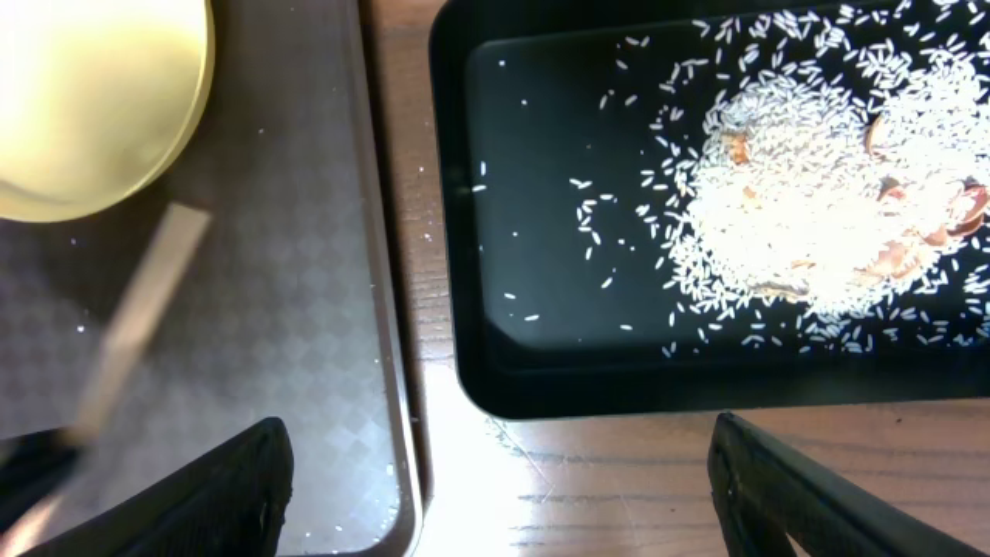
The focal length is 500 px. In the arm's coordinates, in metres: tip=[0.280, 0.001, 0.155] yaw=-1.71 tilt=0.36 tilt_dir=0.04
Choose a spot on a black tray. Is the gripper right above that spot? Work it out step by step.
Black tray: at (554, 365)
Spot straight below the gripper: (512, 320)
Error right in the image ≈ 0.022 m
Error up in the image ≈ -0.024 m
Image right, in the arm's axes = (cos(yaw), sin(yaw)) = (cos(-1.71), sin(-1.71)) = (-0.139, -0.990)
Image up, in the arm's axes = (-sin(yaw), cos(yaw)) = (0.990, -0.139)
Move = error right · image right + error up · image up = 0.022 · (-0.139, -0.990) + (-0.024) · (0.990, -0.139) = (-0.027, -0.018) m
Target = tip + move = (0.280, 0.001) + (-0.027, -0.018) = (0.253, -0.017) m
Distance to move = √((-0.027)² + (-0.018)²) = 0.032 m
Lined up (within 0.02 m)? 0.032 ≥ 0.02, so no
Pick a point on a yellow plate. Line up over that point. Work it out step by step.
Yellow plate: at (104, 59)
Spot straight below the gripper: (512, 320)
Error right in the image ≈ -0.213 m
Error up in the image ≈ 0.133 m
Image right, in the arm's axes = (cos(yaw), sin(yaw)) = (cos(-1.71), sin(-1.71)) = (-0.139, -0.990)
Image up, in the arm's axes = (-sin(yaw), cos(yaw)) = (0.990, -0.139)
Move = error right · image right + error up · image up = -0.213 · (-0.139, -0.990) + 0.133 · (0.990, -0.139) = (0.161, 0.192) m
Target = tip + move = (0.280, 0.001) + (0.161, 0.192) = (0.441, 0.193) m
Distance to move = √(0.161² + 0.192²) = 0.251 m
Lined up before moving (within 0.02 m)? 0.251 ≥ 0.02, so no
